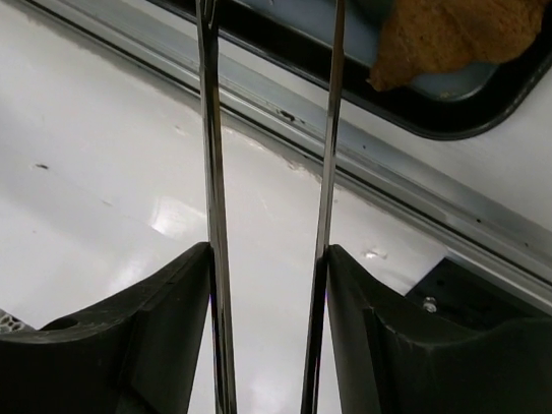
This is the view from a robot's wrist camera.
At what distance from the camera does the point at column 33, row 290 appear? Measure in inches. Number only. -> 22
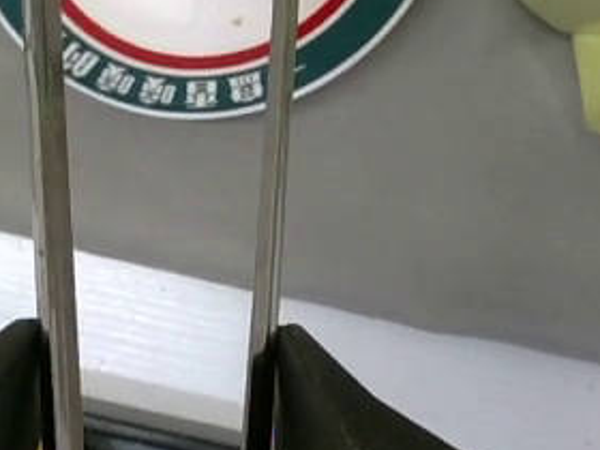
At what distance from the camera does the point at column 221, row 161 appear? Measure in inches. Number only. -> 14
